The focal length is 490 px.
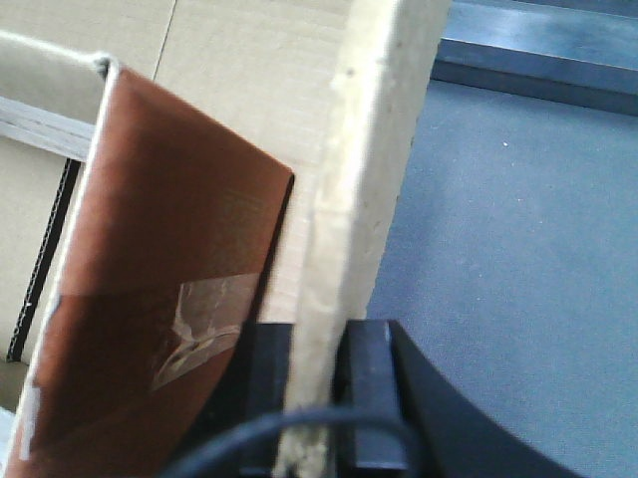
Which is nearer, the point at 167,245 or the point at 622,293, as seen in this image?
the point at 167,245

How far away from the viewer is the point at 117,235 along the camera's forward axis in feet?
0.367

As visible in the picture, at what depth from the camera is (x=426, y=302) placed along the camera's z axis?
564 mm

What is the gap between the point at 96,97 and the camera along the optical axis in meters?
0.150

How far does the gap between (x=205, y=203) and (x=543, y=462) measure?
0.113 meters

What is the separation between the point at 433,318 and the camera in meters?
0.554

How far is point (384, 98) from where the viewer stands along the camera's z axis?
0.092m

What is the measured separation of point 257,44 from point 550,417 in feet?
1.464

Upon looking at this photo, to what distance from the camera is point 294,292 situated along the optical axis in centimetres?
23.8

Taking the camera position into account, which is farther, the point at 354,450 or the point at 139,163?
the point at 139,163

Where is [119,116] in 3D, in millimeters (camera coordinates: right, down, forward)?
(-43, -23, 107)

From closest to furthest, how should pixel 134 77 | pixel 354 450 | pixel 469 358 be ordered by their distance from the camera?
pixel 354 450 < pixel 134 77 < pixel 469 358

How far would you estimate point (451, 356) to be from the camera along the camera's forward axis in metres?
0.533

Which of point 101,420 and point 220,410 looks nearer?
point 220,410

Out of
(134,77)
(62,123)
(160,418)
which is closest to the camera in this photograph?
(134,77)

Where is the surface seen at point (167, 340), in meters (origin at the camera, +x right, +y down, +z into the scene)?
(-0.046, 0.036, 0.152)

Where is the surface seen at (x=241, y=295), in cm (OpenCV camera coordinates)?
(-3.2, 3.1, 20.9)

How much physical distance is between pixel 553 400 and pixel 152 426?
454mm

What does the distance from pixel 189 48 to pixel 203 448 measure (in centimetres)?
26.2

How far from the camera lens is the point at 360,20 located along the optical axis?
0.091m

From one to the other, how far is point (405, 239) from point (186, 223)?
48.3 cm

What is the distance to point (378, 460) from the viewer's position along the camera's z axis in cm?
7.5

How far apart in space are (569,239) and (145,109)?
581mm
